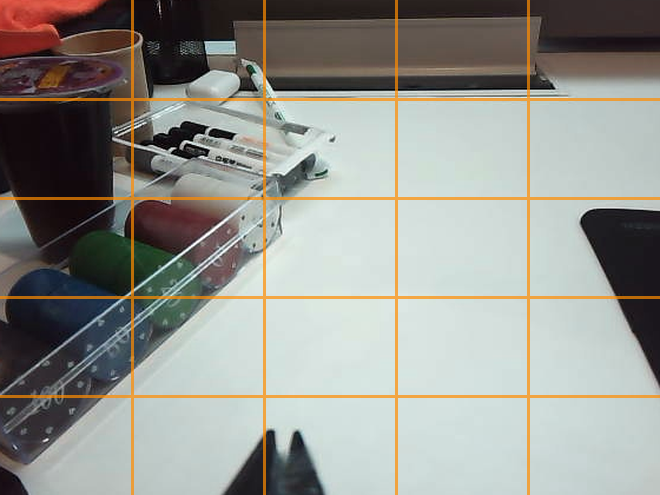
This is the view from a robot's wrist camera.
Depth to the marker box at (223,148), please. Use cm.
44.1

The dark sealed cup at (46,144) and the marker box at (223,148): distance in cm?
16.2

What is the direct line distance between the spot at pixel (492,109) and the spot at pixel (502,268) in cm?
26.3

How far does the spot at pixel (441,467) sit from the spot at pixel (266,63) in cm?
55.5

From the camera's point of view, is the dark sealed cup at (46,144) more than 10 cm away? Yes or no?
Yes

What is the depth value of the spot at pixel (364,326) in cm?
29.7

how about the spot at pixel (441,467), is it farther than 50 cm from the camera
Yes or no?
No

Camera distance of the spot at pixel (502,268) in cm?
33.5

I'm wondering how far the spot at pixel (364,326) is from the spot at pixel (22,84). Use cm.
23.0

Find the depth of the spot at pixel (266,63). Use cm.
66.3

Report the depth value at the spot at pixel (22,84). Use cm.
29.3

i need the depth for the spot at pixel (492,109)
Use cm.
54.1

